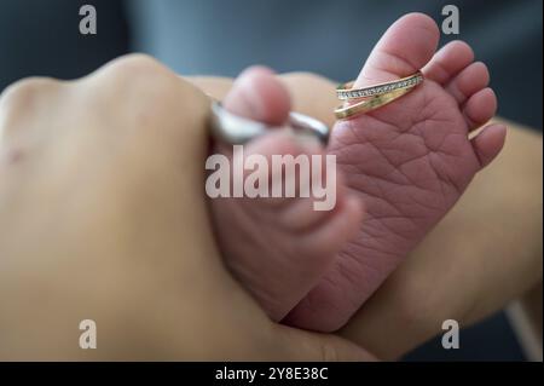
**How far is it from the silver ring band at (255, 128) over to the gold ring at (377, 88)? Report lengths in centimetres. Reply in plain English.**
I'd say 4.5 cm.

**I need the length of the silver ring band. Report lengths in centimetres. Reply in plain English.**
Roughly 2.1 cm at its longest.

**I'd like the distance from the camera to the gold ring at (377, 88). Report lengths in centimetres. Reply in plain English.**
It's about 21.5 cm away.

